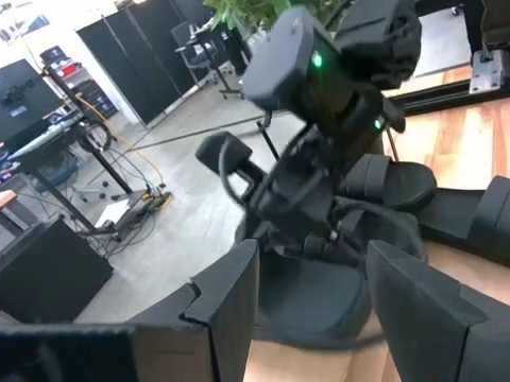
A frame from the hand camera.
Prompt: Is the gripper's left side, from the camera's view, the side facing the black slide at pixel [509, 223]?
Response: no

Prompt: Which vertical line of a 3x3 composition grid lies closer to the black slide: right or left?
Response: right

